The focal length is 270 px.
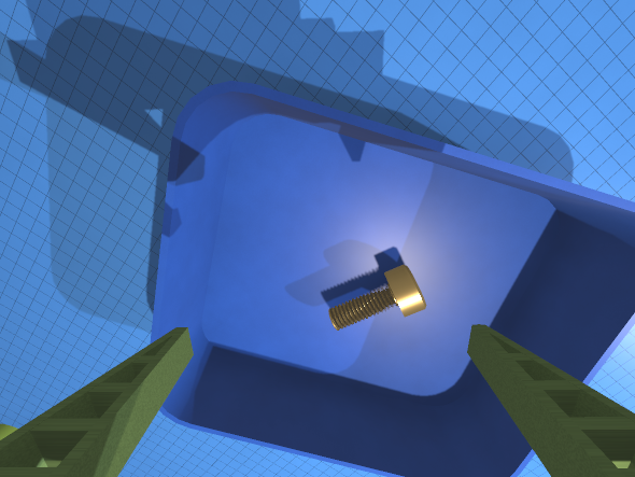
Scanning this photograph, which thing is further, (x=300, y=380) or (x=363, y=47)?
(x=300, y=380)

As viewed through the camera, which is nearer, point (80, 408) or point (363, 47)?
point (80, 408)

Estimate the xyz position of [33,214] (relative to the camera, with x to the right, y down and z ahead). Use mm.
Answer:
(-243, -20, 238)

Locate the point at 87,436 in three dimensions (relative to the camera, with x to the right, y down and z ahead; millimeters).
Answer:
(-53, 46, 63)

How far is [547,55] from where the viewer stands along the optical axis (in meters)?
0.186

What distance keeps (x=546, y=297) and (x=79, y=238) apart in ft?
1.284

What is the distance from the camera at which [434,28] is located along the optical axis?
0.607 feet

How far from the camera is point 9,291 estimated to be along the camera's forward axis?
262 millimetres

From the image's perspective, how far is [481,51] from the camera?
187 mm

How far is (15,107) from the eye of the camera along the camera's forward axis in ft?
0.700

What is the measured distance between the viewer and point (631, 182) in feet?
0.675

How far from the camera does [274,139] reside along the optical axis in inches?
8.16

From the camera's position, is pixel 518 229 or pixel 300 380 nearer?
pixel 518 229

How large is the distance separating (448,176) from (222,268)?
20.0 cm

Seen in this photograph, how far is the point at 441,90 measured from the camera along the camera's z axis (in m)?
0.195

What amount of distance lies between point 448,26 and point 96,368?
1.417 feet

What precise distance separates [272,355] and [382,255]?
14.4cm
